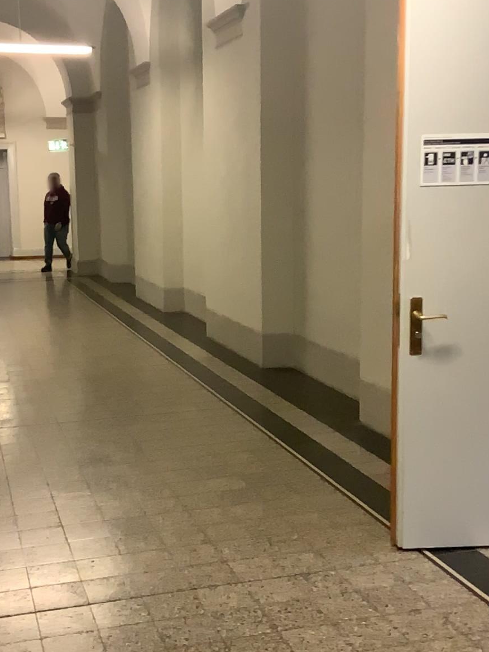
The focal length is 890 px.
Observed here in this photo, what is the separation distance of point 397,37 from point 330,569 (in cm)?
214

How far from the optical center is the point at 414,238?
144 inches

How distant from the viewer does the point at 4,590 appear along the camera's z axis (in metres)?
3.40

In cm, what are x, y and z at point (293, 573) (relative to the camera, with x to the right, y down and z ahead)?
(19, 99, 360)

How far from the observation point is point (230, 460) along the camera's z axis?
502 centimetres

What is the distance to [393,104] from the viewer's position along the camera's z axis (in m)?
3.61

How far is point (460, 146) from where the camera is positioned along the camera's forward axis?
3.60 metres

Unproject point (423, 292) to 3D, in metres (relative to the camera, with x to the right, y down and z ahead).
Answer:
(0.73, -0.14, 3.69)

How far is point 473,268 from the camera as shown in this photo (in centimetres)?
369

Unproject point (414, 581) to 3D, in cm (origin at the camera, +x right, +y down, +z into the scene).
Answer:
(66, 99, 352)

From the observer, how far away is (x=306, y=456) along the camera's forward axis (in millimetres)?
5037

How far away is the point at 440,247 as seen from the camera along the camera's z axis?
367 cm

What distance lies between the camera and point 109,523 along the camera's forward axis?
161 inches
